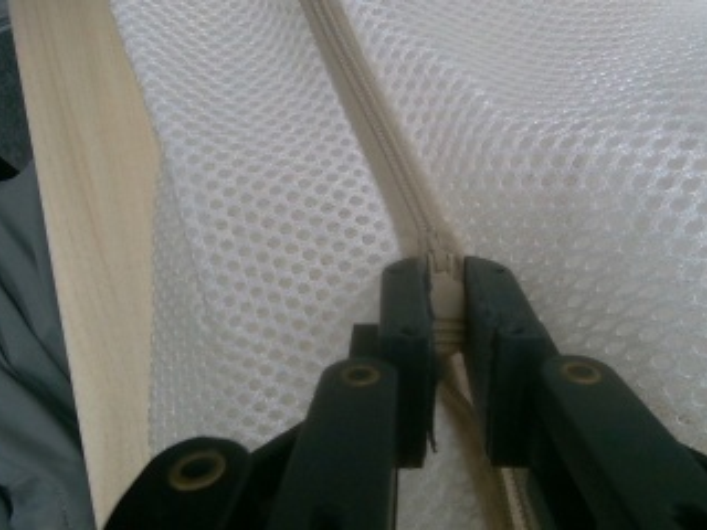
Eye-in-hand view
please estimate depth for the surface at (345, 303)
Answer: 105 mm
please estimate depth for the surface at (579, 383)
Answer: 63 mm
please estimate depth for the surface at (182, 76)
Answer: 151 mm
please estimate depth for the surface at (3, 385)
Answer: 210 mm
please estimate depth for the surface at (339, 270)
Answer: 108 mm
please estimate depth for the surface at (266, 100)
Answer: 141 mm
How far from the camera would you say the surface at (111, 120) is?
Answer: 170 mm
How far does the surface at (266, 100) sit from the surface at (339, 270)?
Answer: 63 mm
